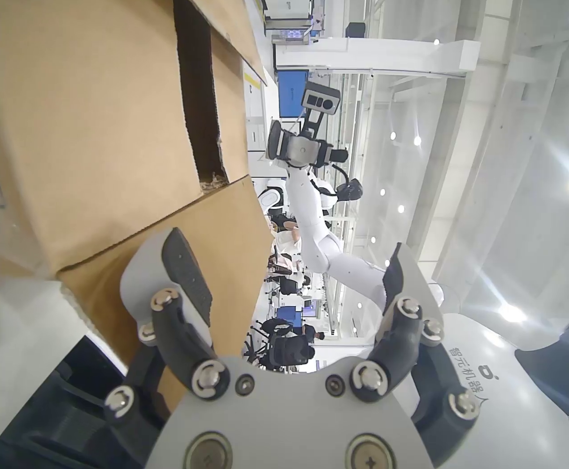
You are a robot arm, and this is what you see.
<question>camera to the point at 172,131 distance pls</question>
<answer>Close to 0.13 metres.</answer>
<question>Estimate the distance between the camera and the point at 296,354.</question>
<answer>Close to 3.41 metres.</answer>
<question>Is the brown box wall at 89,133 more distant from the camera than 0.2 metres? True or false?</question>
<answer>False</answer>
